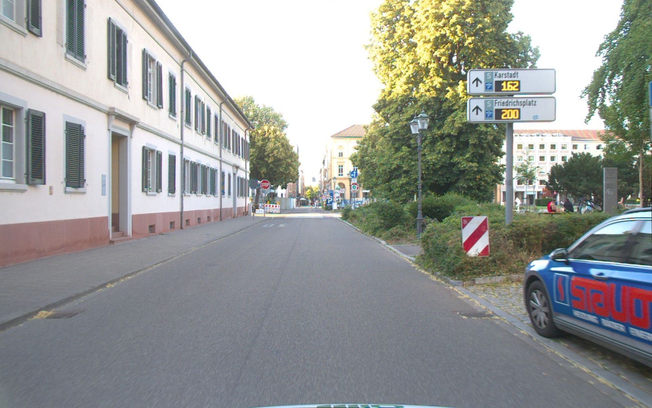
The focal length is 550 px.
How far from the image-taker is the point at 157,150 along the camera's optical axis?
2249cm

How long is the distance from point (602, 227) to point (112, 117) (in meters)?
15.3

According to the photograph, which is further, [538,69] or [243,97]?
[243,97]

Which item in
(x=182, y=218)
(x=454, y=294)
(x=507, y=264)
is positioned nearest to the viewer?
(x=454, y=294)

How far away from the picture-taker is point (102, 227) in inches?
651

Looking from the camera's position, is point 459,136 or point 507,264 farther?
point 459,136

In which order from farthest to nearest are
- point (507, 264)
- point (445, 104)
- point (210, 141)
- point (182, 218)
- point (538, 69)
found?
point (445, 104), point (210, 141), point (182, 218), point (538, 69), point (507, 264)

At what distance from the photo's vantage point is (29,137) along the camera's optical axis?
1212cm

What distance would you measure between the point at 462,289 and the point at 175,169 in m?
17.9

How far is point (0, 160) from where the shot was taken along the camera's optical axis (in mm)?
11532

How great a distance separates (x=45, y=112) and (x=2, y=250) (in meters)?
3.55

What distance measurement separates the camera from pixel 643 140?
2973 cm

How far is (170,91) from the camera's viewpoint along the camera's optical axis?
80.9ft

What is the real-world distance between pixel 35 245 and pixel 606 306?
39.2ft

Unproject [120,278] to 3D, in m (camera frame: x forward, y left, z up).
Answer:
(11.01, 4.24, -1.48)

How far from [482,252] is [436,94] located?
106 ft

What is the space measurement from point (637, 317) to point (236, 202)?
42722 millimetres

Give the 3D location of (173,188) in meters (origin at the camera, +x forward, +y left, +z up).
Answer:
(24.77, 7.13, 0.53)

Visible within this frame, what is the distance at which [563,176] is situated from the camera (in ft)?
152

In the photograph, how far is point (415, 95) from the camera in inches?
1663

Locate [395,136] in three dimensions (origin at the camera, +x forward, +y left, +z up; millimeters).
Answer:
(42580, -4966, 4709)

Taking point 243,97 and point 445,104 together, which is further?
point 243,97

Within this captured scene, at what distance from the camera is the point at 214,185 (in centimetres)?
3540
